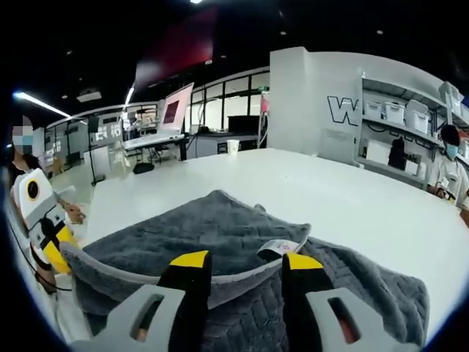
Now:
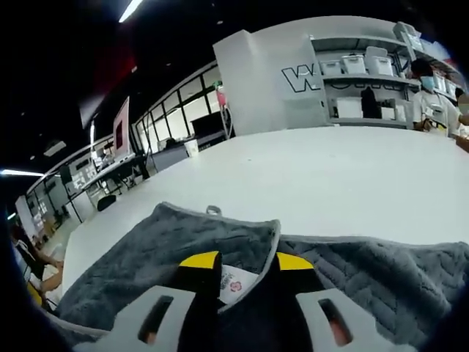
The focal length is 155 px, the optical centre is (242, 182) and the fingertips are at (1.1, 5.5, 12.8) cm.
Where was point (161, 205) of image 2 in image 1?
[218, 192]
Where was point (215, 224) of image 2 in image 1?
[264, 217]
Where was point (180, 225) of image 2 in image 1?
[236, 211]
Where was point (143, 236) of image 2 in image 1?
[202, 211]
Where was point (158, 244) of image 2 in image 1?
[220, 220]
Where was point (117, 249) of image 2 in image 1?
[173, 215]
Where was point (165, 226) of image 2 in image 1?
[223, 209]
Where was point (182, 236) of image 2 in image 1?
[238, 219]
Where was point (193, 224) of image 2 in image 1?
[246, 213]
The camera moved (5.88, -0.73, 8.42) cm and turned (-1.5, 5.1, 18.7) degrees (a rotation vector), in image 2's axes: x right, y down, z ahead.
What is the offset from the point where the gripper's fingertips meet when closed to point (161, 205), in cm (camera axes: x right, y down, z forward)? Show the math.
Match in image 1: (218, 192)
Lens distortion: too large to triangulate
Depth ≈ 23.2 cm
Right of the camera ≈ -13.5 cm
Down from the camera ≈ 3.9 cm
From the fingertips = (right, down, depth) - fingertips = (-13.5, 3.9, 23.2) - (1.1, 5.5, 12.8) = (-14.6, -1.6, 10.4) cm
Between the fingers? no
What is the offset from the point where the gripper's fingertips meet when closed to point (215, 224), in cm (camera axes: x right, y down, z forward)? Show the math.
Match in image 1: (264, 217)
Lens distortion: small
Corrected for the turn = (264, 217) rotated by (1.5, -5.1, -18.7) degrees = (259, 206)
Shift in x = 259 - 215 = 44 px
Pixels from centre = 259 - 242 = 17 px
Depth = (focal length × move right - pixels from centre × move ahead) / shift = (155 × 5.88 - 17 × 8.42) / 44 = (911.4 - 143.14) / 44 = 768.26 / 44 = 17.5 cm
Right of the camera = (x - centre x) × depth / focal length = (215 - 242) × 17.5 / 155 = -3.0 cm
Down from the camera = (y - centre y) × depth / focal length = (224 - 182) × 17.5 / 155 = 4.7 cm
From the fingertips = (right, down, depth) - fingertips = (-3.0, 4.7, 17.5) - (1.1, 5.5, 12.8) = (-4.1, -0.8, 4.7) cm
Between the fingers? no
